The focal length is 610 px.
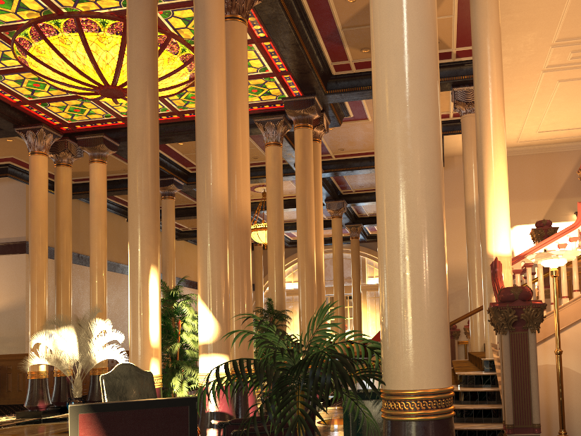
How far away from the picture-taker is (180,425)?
3.25 metres

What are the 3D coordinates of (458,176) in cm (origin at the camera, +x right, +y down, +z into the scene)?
(467, -115, 1709)

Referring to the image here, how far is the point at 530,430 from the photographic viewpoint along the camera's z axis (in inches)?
191

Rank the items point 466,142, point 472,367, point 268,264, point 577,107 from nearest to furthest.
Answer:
point 472,367 → point 466,142 → point 268,264 → point 577,107

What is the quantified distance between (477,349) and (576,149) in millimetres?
8079

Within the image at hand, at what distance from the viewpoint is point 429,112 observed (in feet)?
10.2

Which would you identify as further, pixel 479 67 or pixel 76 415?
pixel 479 67

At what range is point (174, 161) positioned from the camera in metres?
16.9

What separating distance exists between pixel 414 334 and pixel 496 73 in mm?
5339

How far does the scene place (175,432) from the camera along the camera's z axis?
10.6 ft

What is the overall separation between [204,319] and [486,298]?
3222mm

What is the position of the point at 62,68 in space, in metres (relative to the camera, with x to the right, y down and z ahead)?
(-3.61, -2.31, 10.56)

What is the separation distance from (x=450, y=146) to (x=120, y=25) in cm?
940

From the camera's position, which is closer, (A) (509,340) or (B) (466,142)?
(A) (509,340)

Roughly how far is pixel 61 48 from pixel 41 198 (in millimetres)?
4093

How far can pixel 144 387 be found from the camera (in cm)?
546

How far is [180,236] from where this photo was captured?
1029 inches

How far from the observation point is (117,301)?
2143cm

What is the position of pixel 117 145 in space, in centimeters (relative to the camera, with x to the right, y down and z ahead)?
(-384, -155, 1446)

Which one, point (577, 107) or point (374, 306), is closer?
point (577, 107)

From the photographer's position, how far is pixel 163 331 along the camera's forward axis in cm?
746

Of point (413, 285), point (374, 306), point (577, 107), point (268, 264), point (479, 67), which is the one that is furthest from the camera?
point (374, 306)

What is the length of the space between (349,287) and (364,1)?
19974mm
